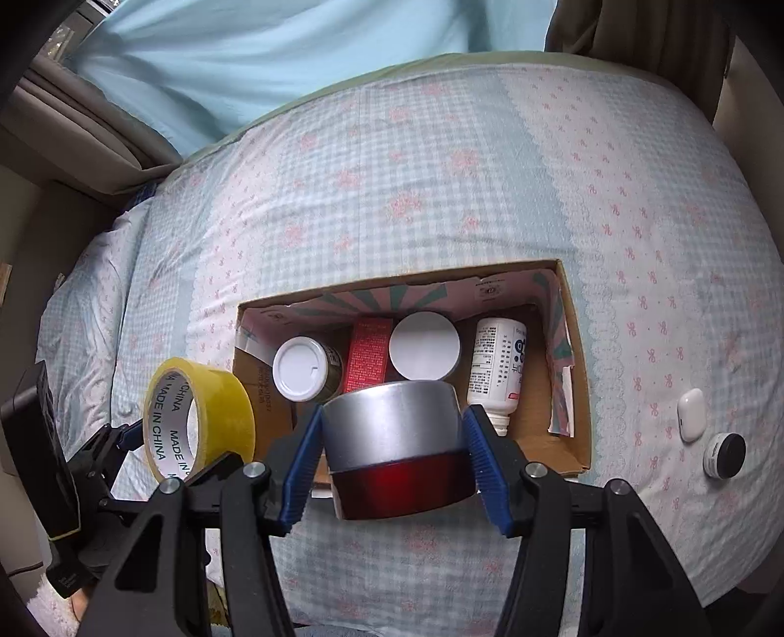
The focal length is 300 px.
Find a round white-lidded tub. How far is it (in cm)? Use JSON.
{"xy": [423, 345], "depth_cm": 28.0}
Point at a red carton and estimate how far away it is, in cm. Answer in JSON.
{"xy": [368, 353], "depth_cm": 29.5}
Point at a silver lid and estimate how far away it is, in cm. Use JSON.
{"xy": [397, 441], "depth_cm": 8.8}
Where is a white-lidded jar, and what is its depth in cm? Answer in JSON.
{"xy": [299, 369], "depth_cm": 29.7}
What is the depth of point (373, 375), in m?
0.290
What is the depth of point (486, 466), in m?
0.080
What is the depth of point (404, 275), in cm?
23.9
